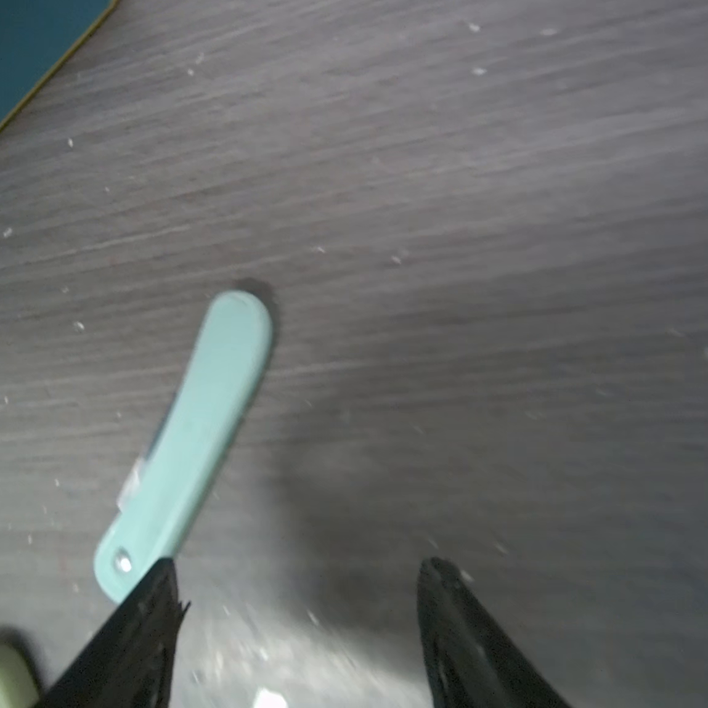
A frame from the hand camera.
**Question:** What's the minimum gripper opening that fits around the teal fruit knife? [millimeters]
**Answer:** Just about 22 mm.

